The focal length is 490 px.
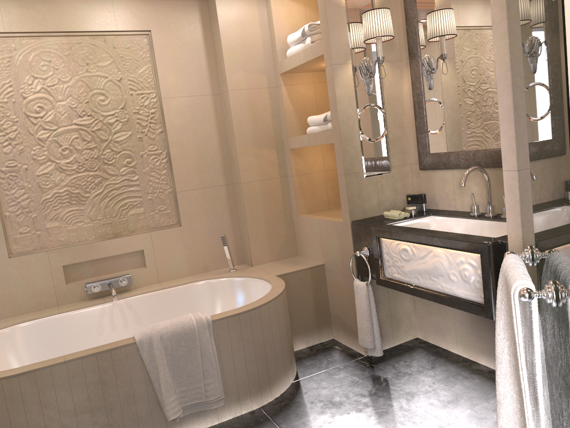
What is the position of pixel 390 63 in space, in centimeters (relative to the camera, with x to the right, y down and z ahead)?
(65, -92, 303)

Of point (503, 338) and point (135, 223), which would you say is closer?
point (503, 338)

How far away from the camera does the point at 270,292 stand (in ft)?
9.27

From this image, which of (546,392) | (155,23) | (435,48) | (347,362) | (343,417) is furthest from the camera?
(155,23)

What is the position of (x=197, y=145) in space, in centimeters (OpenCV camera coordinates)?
(-61, -48, 346)

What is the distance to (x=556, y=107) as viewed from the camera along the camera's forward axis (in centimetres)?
169

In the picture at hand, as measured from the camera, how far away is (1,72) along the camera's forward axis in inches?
116

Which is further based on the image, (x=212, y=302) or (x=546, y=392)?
(x=212, y=302)

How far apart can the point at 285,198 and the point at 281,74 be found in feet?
2.89

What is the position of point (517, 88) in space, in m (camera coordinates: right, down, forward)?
(0.79, -0.43, 1.68)

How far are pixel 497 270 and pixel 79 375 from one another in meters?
1.86

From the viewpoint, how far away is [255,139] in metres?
3.49

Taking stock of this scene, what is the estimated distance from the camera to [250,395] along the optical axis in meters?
2.59

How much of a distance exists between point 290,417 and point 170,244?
1.48 meters

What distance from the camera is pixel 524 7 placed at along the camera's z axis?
1688 millimetres

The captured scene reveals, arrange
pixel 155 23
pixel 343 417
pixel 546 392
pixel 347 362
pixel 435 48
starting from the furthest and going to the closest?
pixel 155 23 → pixel 347 362 → pixel 435 48 → pixel 343 417 → pixel 546 392

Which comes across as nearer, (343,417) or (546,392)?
(546,392)

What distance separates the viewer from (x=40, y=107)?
3038 millimetres

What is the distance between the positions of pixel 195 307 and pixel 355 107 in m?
1.66

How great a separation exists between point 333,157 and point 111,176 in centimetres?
157

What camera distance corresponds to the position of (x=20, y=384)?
6.92 feet

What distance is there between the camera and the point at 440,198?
2.95 m

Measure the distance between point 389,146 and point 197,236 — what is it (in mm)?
1461
